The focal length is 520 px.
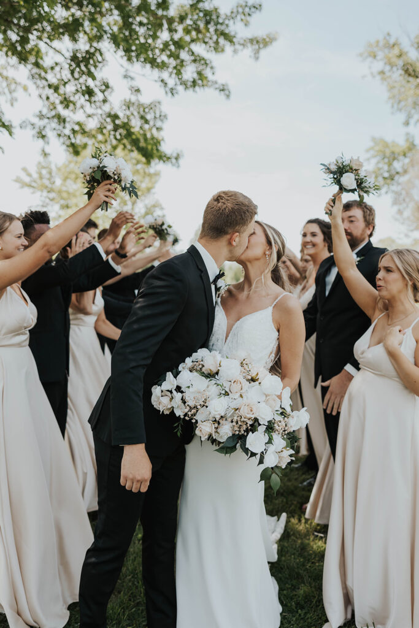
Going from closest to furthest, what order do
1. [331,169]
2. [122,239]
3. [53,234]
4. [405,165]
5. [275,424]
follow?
[275,424], [53,234], [331,169], [122,239], [405,165]

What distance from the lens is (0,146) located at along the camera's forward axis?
5.87 m

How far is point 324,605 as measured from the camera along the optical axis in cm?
351

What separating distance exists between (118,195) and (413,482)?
23.2 m

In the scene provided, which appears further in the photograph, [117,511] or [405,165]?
[405,165]

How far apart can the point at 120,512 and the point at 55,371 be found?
1961mm

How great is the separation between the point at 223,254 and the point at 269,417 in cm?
92

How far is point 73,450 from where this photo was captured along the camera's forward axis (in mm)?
5340

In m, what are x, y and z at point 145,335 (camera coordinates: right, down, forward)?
(-0.31, 0.11, 2.53)

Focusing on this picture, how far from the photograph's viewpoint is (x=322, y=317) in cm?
500

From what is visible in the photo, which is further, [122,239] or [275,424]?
[122,239]

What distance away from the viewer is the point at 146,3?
6992 millimetres

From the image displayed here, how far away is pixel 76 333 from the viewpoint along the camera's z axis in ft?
19.3

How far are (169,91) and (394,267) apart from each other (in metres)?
5.99

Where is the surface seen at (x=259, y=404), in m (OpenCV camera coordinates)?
(0.24, 0.44, 2.54)

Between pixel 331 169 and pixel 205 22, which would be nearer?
pixel 331 169

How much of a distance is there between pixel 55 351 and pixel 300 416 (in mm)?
2481

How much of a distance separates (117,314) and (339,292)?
11.0 ft

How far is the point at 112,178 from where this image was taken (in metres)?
3.67

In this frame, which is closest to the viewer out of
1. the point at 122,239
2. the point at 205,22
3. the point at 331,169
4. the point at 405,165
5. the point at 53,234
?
the point at 53,234

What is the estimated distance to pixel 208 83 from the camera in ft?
29.5

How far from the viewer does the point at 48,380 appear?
14.4 ft

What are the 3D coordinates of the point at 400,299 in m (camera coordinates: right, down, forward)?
(1.33, -0.10, 3.60)
